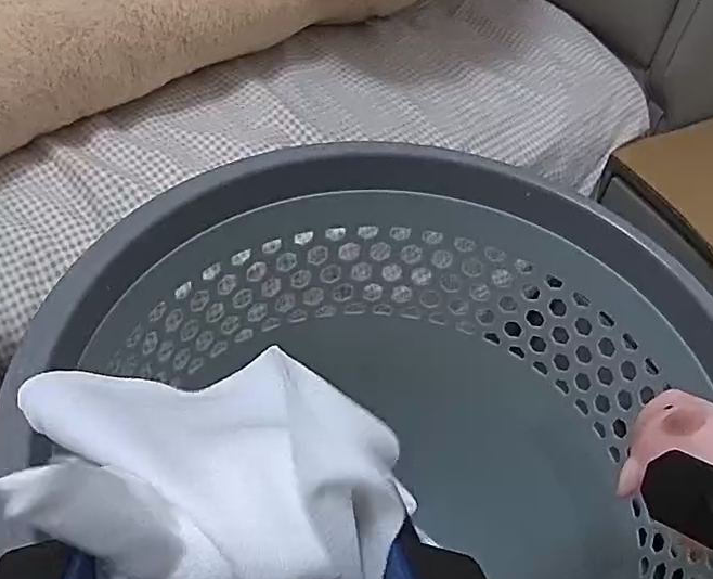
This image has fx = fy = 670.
point x=532, y=378 camera depth	32 centimeters
camera-to-point x=376, y=137 distance	53 centimeters
distance camera to point x=582, y=204	26 centimeters
camera range to point x=219, y=425	11 centimeters
range to point x=96, y=53	42 centimeters
depth reading for point x=471, y=408	34 centimeters
point x=100, y=282 z distance from camera	20 centimeters
